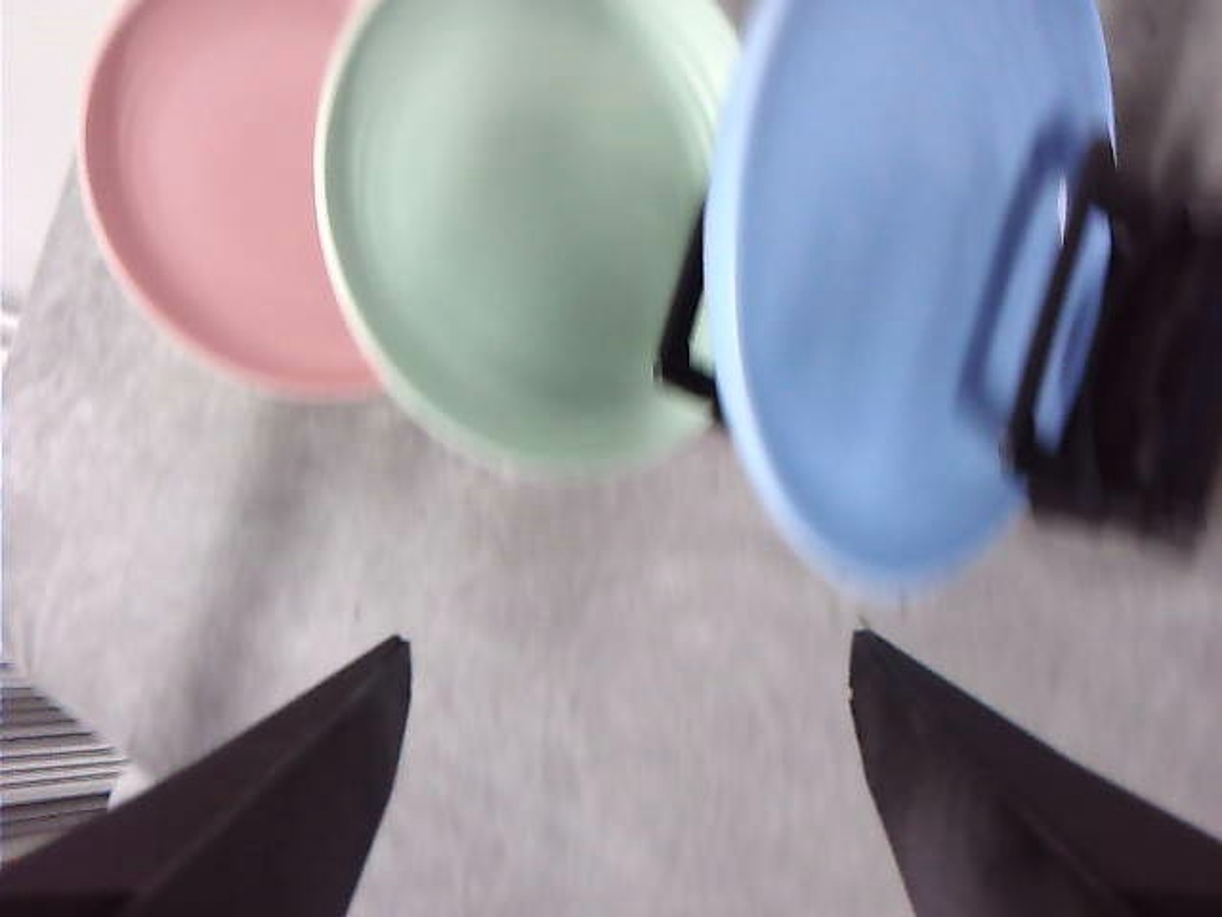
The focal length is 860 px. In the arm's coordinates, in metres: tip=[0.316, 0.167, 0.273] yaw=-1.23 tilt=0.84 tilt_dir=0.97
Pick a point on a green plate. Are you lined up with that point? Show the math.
Green plate: at (508, 230)
Spot straight below the gripper: (984, 691)
Error right in the picture ≈ -0.130 m
Error up in the picture ≈ 0.167 m
Picture right, in the arm's axes = (cos(yaw), sin(yaw)) = (cos(-1.23), sin(-1.23)) = (0.334, -0.942)
Picture up, in the arm's axes = (-sin(yaw), cos(yaw)) = (0.942, 0.334)
Move = error right × picture right + error up × picture up = -0.130 × (0.334, -0.942) + 0.167 × (0.942, 0.334) = (0.114, 0.178) m
Target = tip + move = (0.316, 0.167) + (0.114, 0.178) = (0.430, 0.345) m
Length of the move = √(0.114² + 0.178²) = 0.211 m
Lined up (within 0.02 m)? 0.211 ≥ 0.02, so no
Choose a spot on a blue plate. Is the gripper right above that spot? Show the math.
Blue plate: at (898, 287)
Spot straight below the gripper: (984, 691)
Error right in the picture ≈ 0.005 m (measured in the arm's xy plane; from this camera angle, the point appears left of the landing spot)
Error up in the picture ≈ 0.120 m
Picture right, in the arm's axes = (cos(yaw), sin(yaw)) = (cos(-1.23), sin(-1.23)) = (0.334, -0.942)
Picture up, in the arm's axes = (-sin(yaw), cos(yaw)) = (0.942, 0.334)
Move = error right × picture right + error up × picture up = 0.005 × (0.334, -0.942) + 0.120 × (0.942, 0.334) = (0.115, 0.035) m
Target = tip + move = (0.316, 0.167) + (0.115, 0.035) = (0.431, 0.202) m
Length of the move = √(0.115² + 0.035²) = 0.120 m
Lined up (within 0.02 m)? 0.120 ≥ 0.02, so no
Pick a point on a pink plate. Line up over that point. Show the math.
Pink plate: at (210, 211)
Spot straight below the gripper: (984, 691)
Error right in the picture ≈ -0.284 m
Error up in the picture ≈ 0.208 m
Picture right, in the arm's axes = (cos(yaw), sin(yaw)) = (cos(-1.23), sin(-1.23)) = (0.334, -0.942)
Picture up, in the arm's axes = (-sin(yaw), cos(yaw)) = (0.942, 0.334)
Move = error right × picture right + error up × picture up = -0.284 × (0.334, -0.942) + 0.208 × (0.942, 0.334) = (0.101, 0.337) m
Target = tip + move = (0.316, 0.167) + (0.101, 0.337) = (0.417, 0.504) m
Length of the move = √(0.101² + 0.337²) = 0.352 m
Lined up before moving (within 0.02 m)? 0.352 ≥ 0.02, so no
